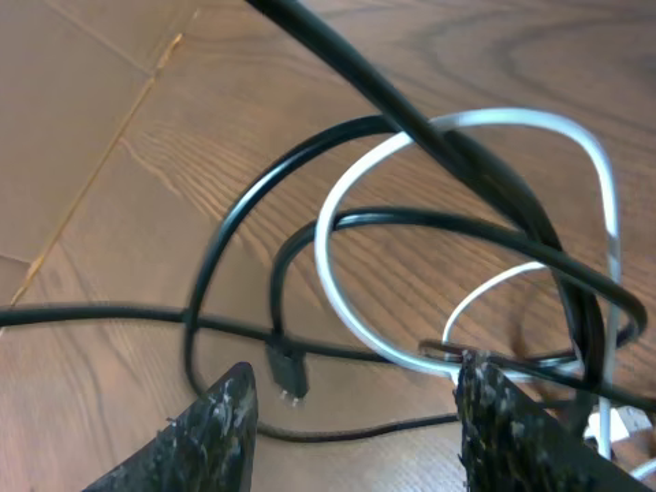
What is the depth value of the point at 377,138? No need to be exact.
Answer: Approx. 39 cm.
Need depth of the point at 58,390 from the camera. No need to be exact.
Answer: Approx. 58 cm.
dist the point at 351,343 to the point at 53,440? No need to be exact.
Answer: Approx. 43 cm.
